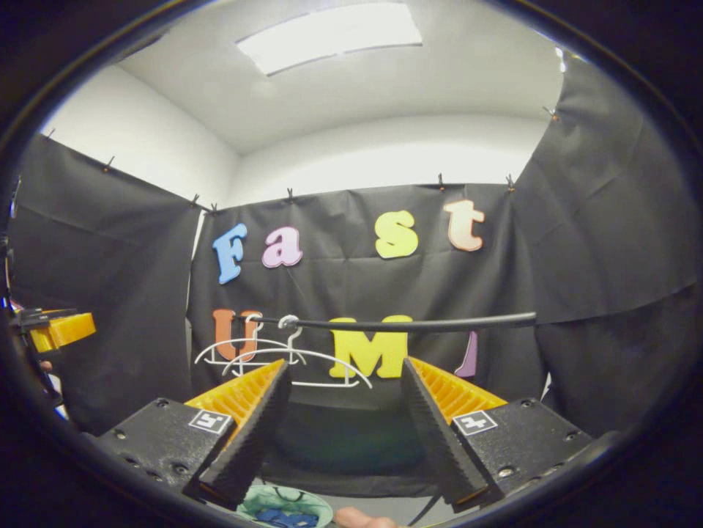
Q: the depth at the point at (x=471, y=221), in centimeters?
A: 103.4 centimetres
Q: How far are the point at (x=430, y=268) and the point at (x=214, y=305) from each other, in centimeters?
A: 108.7 centimetres
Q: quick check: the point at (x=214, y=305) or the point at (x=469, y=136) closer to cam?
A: The point at (x=214, y=305)
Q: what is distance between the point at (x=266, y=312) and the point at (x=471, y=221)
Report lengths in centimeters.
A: 110.4 centimetres
